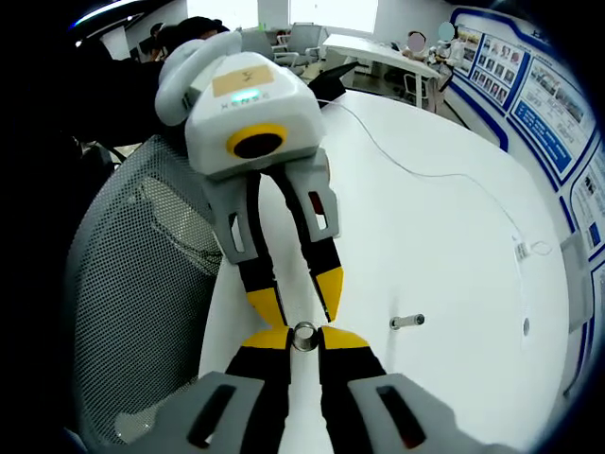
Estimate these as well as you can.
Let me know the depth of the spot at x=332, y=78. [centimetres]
The camera is 39.5 centimetres from the spot at x=332, y=78.
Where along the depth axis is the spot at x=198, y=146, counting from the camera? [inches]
2.7 inches, roughly.
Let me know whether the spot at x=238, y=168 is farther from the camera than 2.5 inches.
yes
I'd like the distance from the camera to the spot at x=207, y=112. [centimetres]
About 6.1 centimetres.
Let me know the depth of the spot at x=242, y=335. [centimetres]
Depth: 20.0 centimetres.
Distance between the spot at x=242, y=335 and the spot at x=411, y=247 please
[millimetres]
About 252 millimetres apart.
